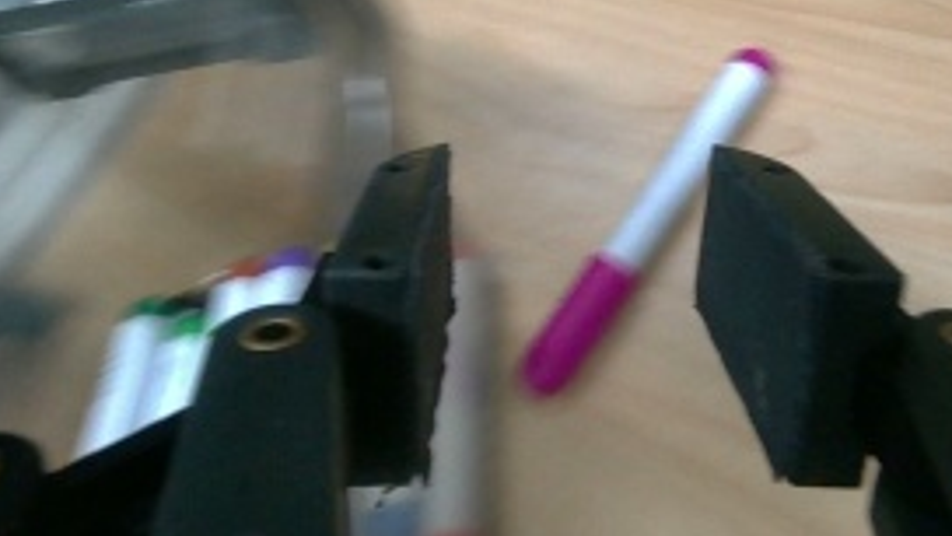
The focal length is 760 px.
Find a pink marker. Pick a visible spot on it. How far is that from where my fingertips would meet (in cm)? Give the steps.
Where the fingertips would meet: at (562, 222), depth ≈ 11.2 cm
Pink marker: at (603, 285), depth ≈ 23.2 cm
Ahead = object depth - fingertip depth = 23.2 - 11.2 = 12.0 cm
Right of the fingertips ≈ 2.2 cm
Down from the fingertips ≈ 2.6 cm
Distance = √(ahead² + right² + down²) = √(12.0² + 2.2² + 2.6²) = 12.5 cm
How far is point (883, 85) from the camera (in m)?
0.249
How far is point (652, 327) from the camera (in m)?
0.238
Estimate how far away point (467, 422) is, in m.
0.231
